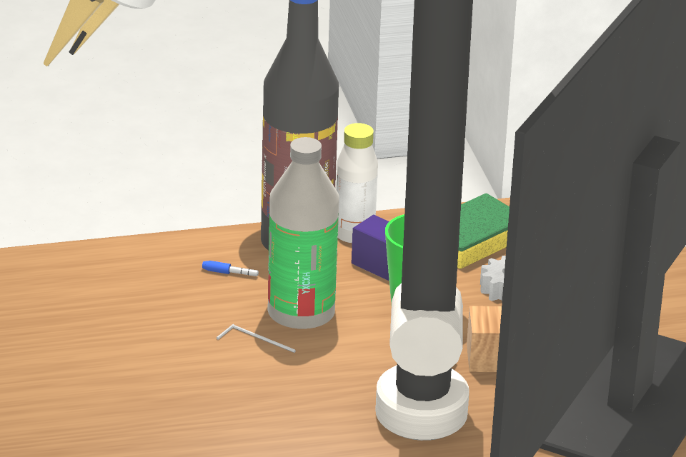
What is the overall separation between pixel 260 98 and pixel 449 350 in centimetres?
213.4

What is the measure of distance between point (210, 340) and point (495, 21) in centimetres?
167.3

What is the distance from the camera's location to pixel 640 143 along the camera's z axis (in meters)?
2.372

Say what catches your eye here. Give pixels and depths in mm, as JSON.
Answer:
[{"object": "plug", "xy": [227, 268], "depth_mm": 2687}, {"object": "bottle", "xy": [303, 240], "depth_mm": 2560}]

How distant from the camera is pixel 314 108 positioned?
262.9cm

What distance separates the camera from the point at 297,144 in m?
2.541

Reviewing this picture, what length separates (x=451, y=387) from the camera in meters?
2.481

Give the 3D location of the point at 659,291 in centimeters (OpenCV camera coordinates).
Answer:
(29.7, 5.9, 247.2)

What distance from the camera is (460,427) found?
2.478m

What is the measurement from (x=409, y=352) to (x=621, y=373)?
0.211 meters

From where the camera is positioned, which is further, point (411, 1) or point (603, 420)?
point (411, 1)

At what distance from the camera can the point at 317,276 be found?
101.82 inches

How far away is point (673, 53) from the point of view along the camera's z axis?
2.393m

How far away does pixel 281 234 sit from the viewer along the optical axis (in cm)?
256.4

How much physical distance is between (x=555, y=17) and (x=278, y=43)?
0.751 metres

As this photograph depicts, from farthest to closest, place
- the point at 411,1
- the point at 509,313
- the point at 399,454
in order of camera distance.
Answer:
the point at 411,1
the point at 399,454
the point at 509,313

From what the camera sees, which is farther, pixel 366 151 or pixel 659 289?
pixel 366 151

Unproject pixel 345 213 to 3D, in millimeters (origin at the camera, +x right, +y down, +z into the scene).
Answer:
(3, -16, 2734)
